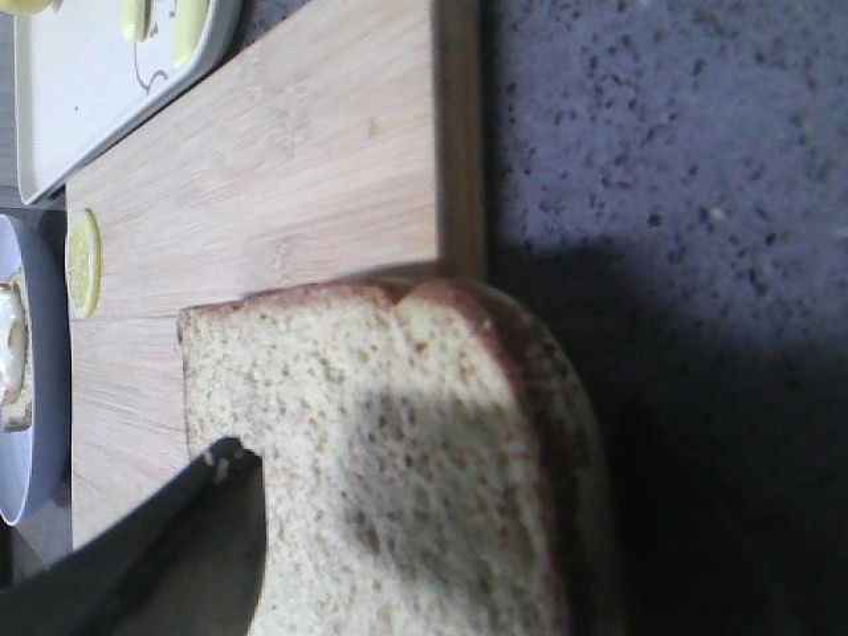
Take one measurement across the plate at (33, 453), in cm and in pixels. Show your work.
Real size: about 19.3 cm
Edges: (35, 229), (35, 510)
Size in the image = 510 - 229 = 281 px
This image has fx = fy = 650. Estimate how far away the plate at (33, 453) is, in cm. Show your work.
Depth = focal length * real size / size in the image = 650 * 19.3 / 281 = 44.6 cm
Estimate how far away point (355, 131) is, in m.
0.168
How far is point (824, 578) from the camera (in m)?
0.068
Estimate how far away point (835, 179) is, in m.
0.103
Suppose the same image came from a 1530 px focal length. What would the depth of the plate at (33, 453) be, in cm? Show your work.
Depth = focal length * real size / size in the image = 1530 * 19.3 / 281 = 105.1 cm
